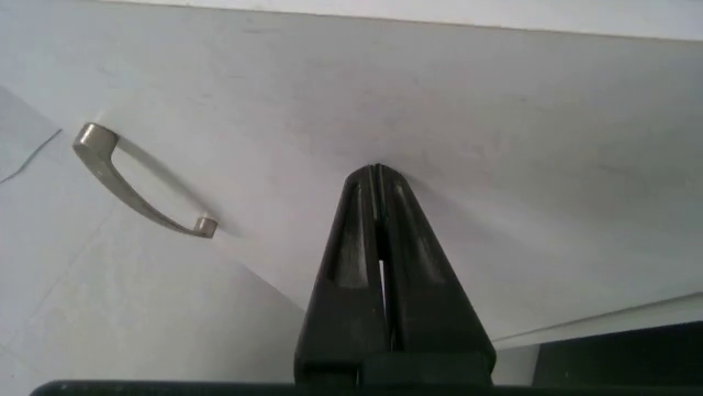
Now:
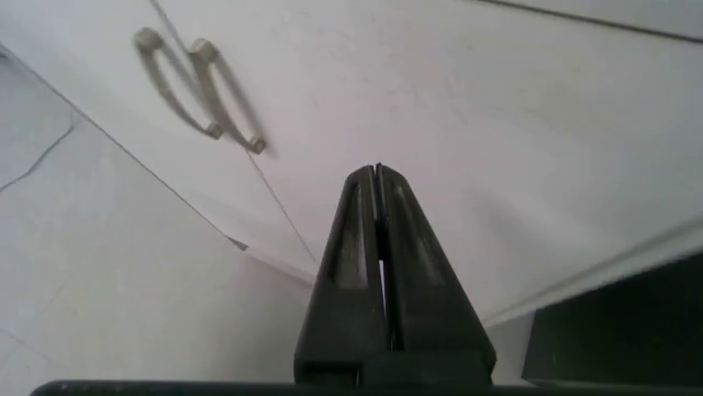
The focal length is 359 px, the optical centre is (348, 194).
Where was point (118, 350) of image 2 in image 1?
[108, 358]
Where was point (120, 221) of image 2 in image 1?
[112, 224]
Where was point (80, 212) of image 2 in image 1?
[72, 214]
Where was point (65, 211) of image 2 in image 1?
[56, 213]
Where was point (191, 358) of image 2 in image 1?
[185, 367]
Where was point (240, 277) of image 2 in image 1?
[235, 284]
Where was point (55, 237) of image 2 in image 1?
[45, 239]
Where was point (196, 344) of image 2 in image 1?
[189, 354]
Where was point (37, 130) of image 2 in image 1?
[29, 128]
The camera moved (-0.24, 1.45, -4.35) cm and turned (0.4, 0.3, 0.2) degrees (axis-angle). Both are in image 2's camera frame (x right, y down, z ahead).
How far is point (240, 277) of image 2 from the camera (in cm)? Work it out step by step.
Same point in image 1: (235, 284)
Lens distortion: small
Corrected for the turn = (235, 284) rotated by (-0.4, -0.3, -0.2) degrees = (233, 287)
Disparity in y = 287 - 277 = 10 px
Pixels from centre = 287 - 194 = 93 px
Depth = (focal length * move down - pixels from centre * move ahead) / disparity = (359 * 1.45 - 93 * (-4.35)) / 10 = (520.55 - (-404.55)) / 10 = 925.1 / 10 = 92.5 cm
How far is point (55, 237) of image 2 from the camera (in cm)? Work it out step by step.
Same point in image 1: (45, 239)
Lens distortion: small
Corrected for the turn = (45, 239) rotated by (-0.4, -0.3, -0.2) degrees = (42, 243)
Disparity in x = 42 - 55 = -13 px
Pixels from centre = 42 - 348 = -306 px
Depth = (focal length * move right - pixels from centre * move ahead) / disparity = (359 * (-0.24) - (-306) * (-4.35)) / (-13) = (-86.16 - 1331.1) / (-13) = -1417.26 / (-13) = 109.0 cm
